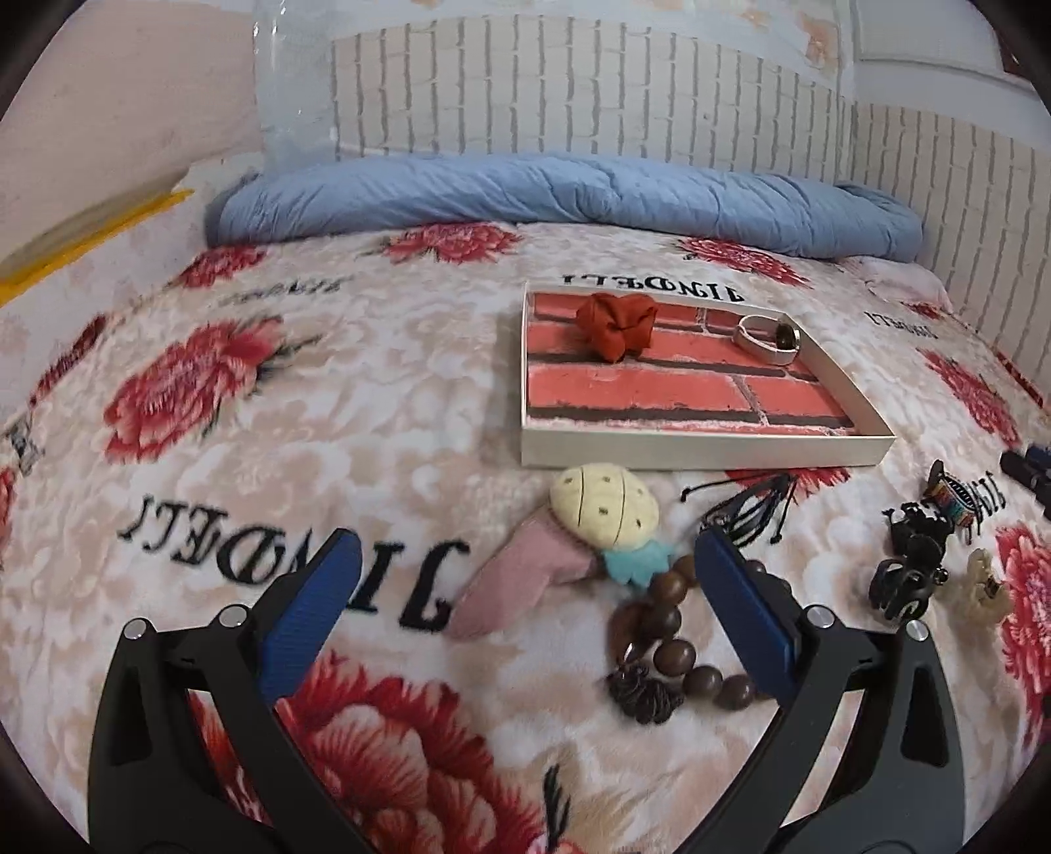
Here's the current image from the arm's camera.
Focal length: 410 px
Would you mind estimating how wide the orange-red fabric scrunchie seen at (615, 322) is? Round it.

7 centimetres

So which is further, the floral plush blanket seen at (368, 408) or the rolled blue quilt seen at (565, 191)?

the rolled blue quilt

